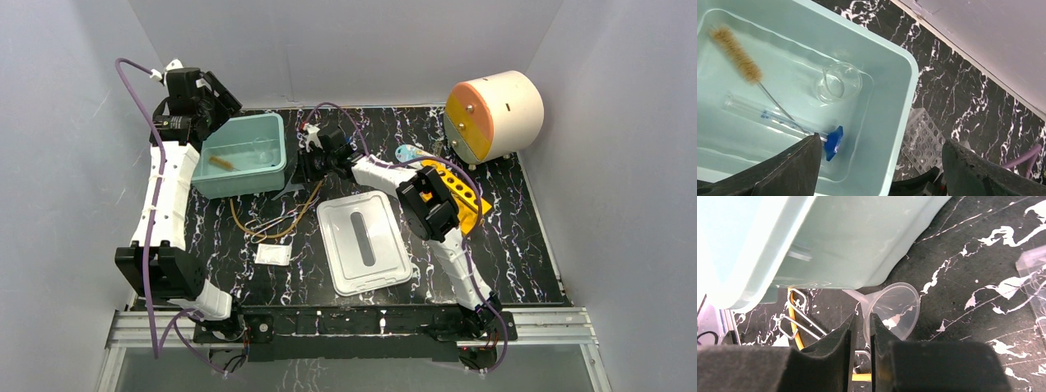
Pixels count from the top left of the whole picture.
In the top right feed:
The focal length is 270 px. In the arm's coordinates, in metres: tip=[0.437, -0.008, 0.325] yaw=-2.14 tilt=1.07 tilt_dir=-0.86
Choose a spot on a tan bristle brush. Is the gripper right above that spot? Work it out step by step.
Tan bristle brush: pixel (737, 54)
Spot straight below the gripper: (789, 138)
Error right in the picture ≈ -0.080 m
Error up in the picture ≈ 0.117 m
Picture right, in the arm's axes = (cos(yaw), sin(yaw)) = (cos(-2.14), sin(-2.14)) = (-0.539, -0.842)
Picture up, in the arm's axes = (-sin(yaw), cos(yaw)) = (0.842, -0.539)
Move = error right × picture right + error up × picture up = -0.080 × (-0.539, -0.842) + 0.117 × (0.842, -0.539) = (0.142, 0.004) m
Target = tip + move = (0.437, -0.008) + (0.142, 0.004) = (0.579, -0.004) m
Distance to move = √(0.142² + 0.004²) = 0.142 m
Lined up (within 0.02 m)? 0.142 ≥ 0.02, so no
